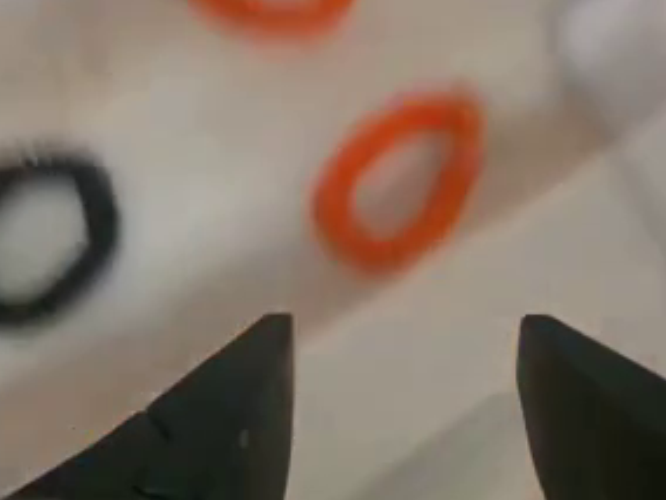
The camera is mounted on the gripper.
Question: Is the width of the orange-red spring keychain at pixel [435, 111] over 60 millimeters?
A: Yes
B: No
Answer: B

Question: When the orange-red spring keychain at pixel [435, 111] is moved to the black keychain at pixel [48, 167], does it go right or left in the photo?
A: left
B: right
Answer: A

